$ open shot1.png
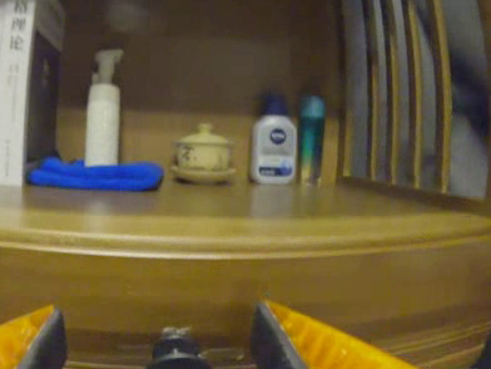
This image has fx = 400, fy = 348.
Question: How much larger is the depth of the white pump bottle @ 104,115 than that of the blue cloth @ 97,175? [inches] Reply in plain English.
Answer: Seen from the camera, the white pump bottle @ 104,115 lies further off than the blue cloth @ 97,175 by about 3 in.

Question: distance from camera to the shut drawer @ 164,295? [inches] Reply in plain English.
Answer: As far as I can tell, the shut drawer @ 164,295 is 9 in from the camera.

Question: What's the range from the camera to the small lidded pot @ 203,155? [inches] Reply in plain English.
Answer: The small lidded pot @ 203,155 sits 19 in from the camera.

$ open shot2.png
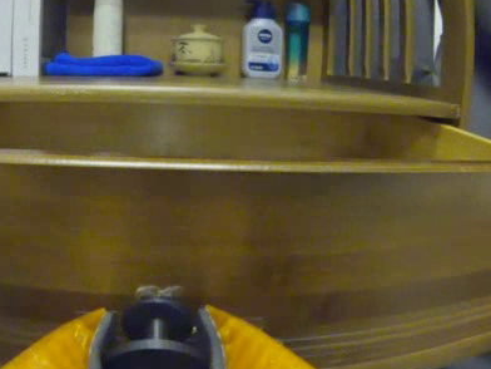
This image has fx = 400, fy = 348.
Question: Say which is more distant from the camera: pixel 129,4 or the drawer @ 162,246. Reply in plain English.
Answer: In terms of distance to the camera, between pixel 129,4 and the drawer @ 162,246 the larger belongs to pixel 129,4.

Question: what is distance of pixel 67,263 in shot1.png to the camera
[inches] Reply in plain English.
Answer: Pixel 67,263 in shot1.png lies at roughly 8 in from the camera.

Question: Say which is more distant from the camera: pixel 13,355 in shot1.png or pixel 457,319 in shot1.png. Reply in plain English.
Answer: As for pixel 13,355 in shot1.png and pixel 457,319 in shot1.png, the farther away is pixel 457,319 in shot1.png.

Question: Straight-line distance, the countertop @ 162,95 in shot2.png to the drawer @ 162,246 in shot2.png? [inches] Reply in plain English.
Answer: The direct distance between the countertop @ 162,95 in shot2.png and the drawer @ 162,246 in shot2.png works out to 7 in.

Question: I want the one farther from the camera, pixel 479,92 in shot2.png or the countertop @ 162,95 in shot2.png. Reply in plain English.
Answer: When pixel 479,92 in shot2.png and the countertop @ 162,95 in shot2.png are compared by camera distance, the farther is pixel 479,92 in shot2.png.

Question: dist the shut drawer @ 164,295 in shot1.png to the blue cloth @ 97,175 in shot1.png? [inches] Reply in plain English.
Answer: Between the shut drawer @ 164,295 in shot1.png and the blue cloth @ 97,175 in shot1.png, the distance is 9 in.

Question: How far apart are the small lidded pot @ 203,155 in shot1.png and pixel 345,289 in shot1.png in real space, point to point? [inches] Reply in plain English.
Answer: The actual distance between the small lidded pot @ 203,155 in shot1.png and pixel 345,289 in shot1.png is close to 12 in.

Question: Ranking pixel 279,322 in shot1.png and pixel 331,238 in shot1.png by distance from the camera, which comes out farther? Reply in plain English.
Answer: Checking pixel 279,322 in shot1.png against pixel 331,238 in shot1.png, the farther from the camera turns out to be pixel 331,238 in shot1.png.

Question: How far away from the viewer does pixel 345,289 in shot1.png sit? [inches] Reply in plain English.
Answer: The photo places pixel 345,289 in shot1.png at a depth of 9 in.

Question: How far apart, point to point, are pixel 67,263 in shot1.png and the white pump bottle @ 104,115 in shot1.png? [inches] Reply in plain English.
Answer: Going straight from pixel 67,263 in shot1.png to the white pump bottle @ 104,115 in shot1.png covers 13 in.

